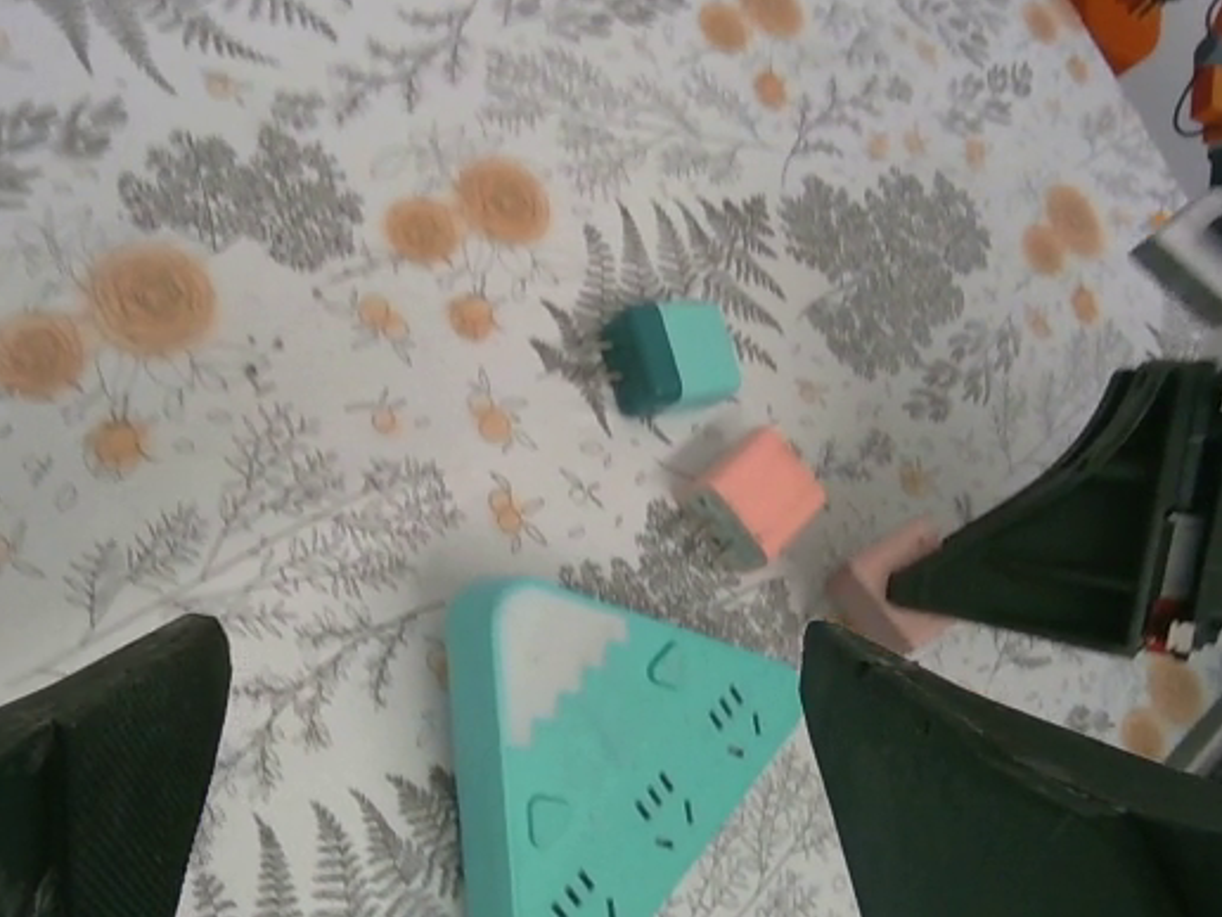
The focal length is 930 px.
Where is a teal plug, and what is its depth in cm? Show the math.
Location: (671, 356)
Edges: (606, 366), (732, 345)
Span in the image = sqrt((732 - 606)**2 + (366 - 345)**2) = 128 px
Real span ~ 5.2 cm
Distance from the camera = focal length * real span / span in the image = 930 * 5.2 / 128 = 37.8 cm
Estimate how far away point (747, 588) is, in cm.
37.8
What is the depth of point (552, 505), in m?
0.353
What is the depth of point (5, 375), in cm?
29.0
